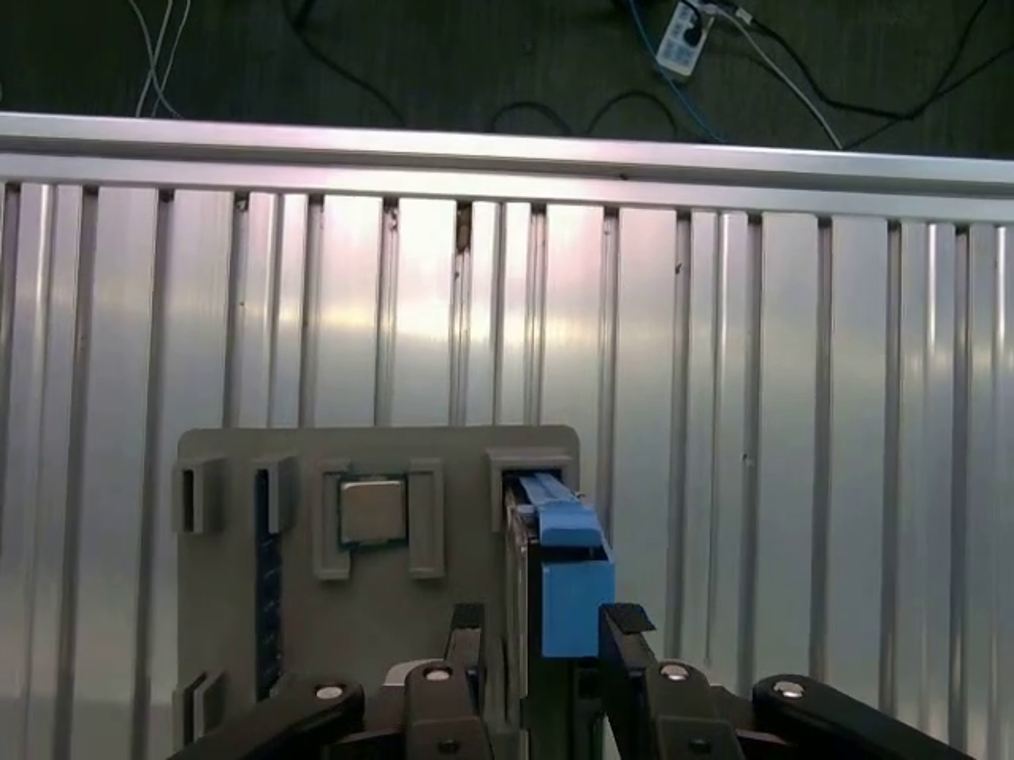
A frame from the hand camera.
With the disk as the destination, does the chip travel closer to the camera or farther from the camera?
Answer:
closer
Does the chip measure more than 1 centimeter in width? Answer yes or no.
Answer:
yes
In this photo, with respect to the disk, does the chip appear left or right?
Answer:
left
